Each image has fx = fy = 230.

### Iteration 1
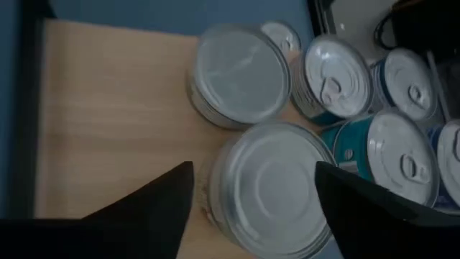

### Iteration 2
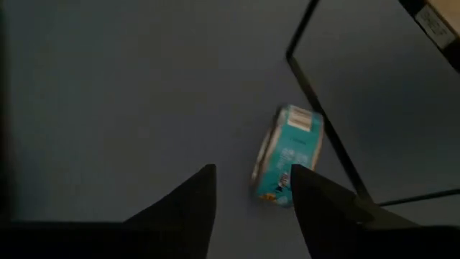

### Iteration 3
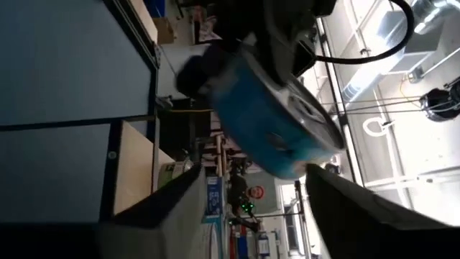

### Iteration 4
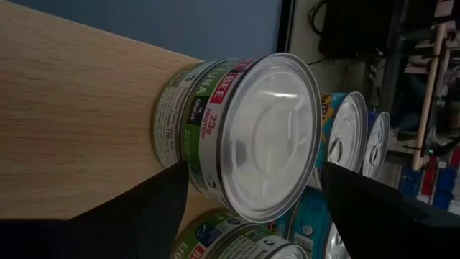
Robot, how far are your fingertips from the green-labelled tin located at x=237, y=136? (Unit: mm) around 18 mm
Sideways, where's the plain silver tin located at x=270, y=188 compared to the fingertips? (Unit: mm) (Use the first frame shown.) right: 12 mm
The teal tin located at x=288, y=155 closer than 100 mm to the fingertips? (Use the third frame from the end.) yes
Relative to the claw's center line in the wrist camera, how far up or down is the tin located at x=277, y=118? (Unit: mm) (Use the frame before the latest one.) up: 18 mm
